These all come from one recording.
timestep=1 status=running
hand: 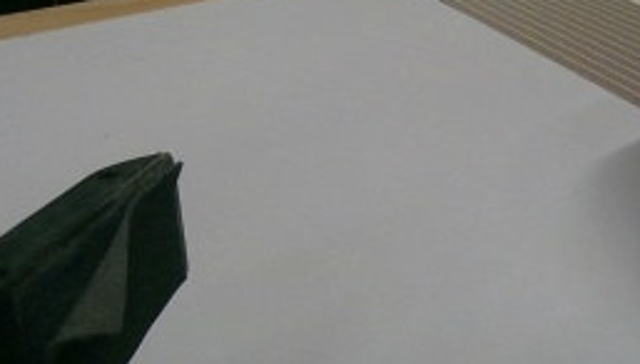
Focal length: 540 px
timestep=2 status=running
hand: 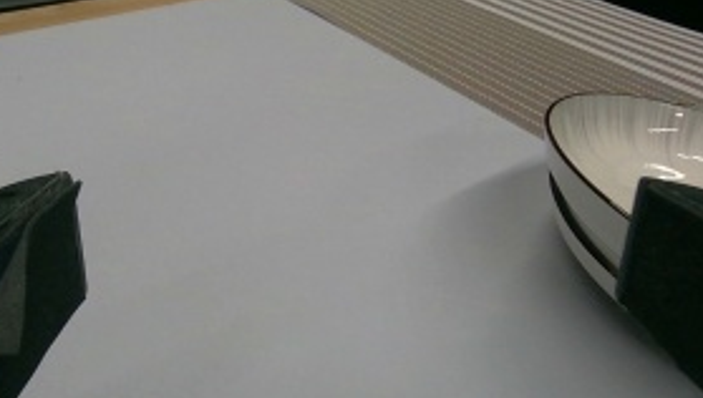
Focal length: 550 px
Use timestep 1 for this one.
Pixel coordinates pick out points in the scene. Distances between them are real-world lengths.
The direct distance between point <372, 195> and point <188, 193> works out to 3.5 inches.
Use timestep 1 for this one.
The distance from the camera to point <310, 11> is 17.3 inches.
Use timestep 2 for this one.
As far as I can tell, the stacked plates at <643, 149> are 12.4 inches from the camera.
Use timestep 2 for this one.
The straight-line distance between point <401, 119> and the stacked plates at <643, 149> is 5.3 inches.
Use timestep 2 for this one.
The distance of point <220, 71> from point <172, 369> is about 9.2 inches.
